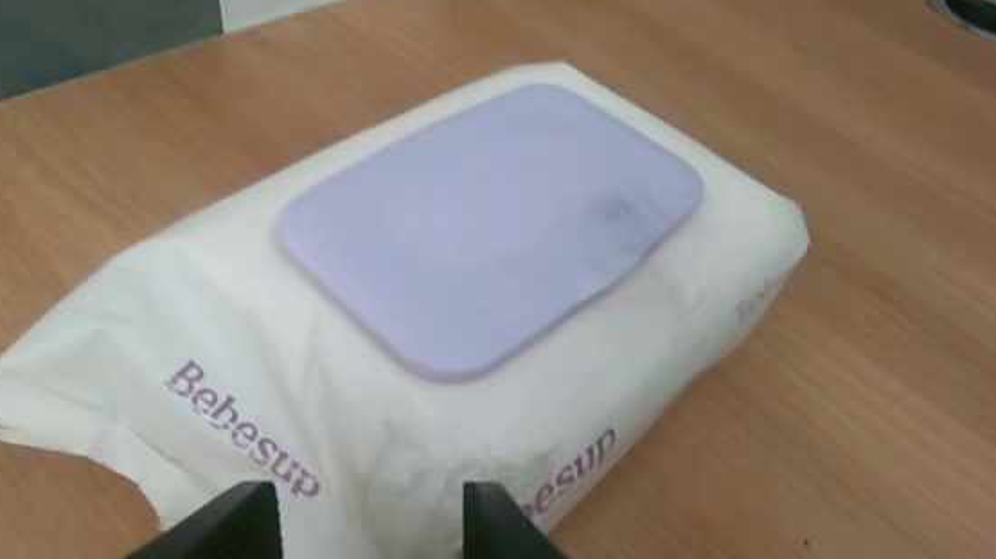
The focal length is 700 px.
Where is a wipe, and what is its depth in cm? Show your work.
Position in the image: (200, 369)
Edges: (266, 180), (567, 512)
Apparent span = √((567 − 266)² + (512 − 180)²) = 448 px
Physical span ≈ 11.0 cm
Depth = focal length × physical span ÷ apparent span = 700 × 11.0 ÷ 448 = 17.2 cm
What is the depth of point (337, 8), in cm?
35.6
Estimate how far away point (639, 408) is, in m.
0.164
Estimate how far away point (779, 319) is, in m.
0.274
